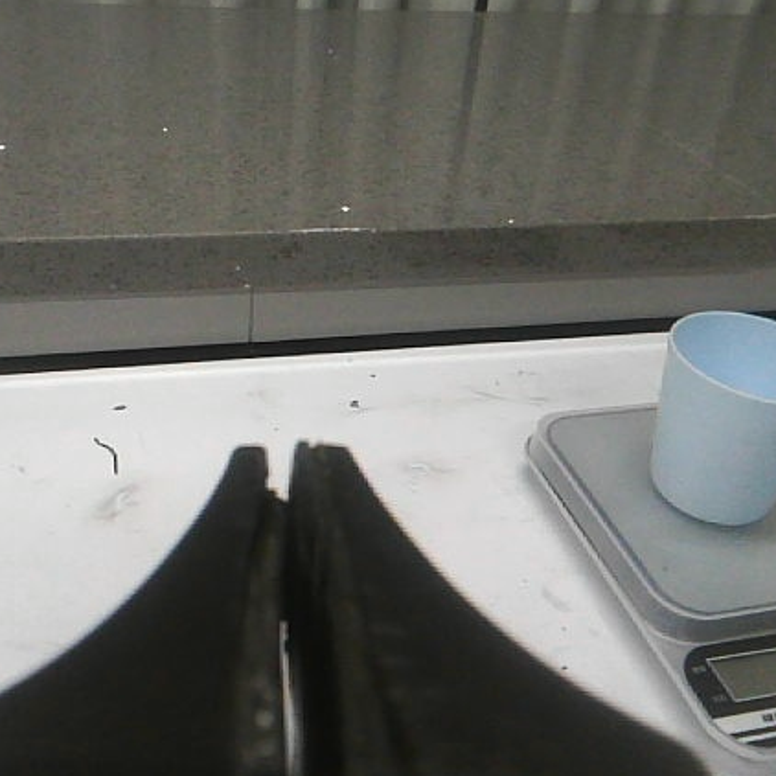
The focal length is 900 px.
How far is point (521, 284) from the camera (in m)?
0.62
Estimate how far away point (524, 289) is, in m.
0.63
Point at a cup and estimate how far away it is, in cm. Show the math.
Position in the image: (718, 436)
Edge pixels: (682, 510), (775, 323)
Size in the image = √((775 - 682)² + (510 - 323)²) = 209 px
Real size ≈ 10.1 cm
Distance from the camera = focal length · real size / size in the image = 900 · 10.1 / 209 = 43.5 cm
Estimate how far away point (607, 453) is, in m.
0.48
